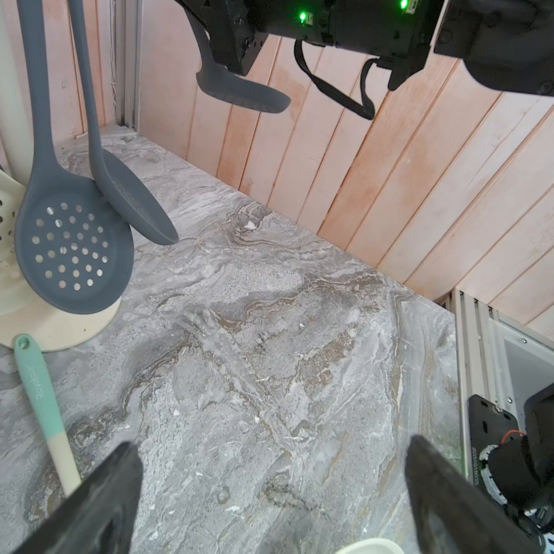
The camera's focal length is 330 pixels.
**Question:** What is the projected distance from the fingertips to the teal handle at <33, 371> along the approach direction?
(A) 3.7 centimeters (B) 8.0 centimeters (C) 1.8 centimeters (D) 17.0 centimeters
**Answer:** (D)

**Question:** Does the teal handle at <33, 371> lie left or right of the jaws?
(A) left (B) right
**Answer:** (A)

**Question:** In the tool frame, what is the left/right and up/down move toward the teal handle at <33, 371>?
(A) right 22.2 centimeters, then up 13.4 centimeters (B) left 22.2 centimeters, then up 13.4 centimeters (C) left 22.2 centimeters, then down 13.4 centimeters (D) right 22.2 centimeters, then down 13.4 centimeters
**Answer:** (C)

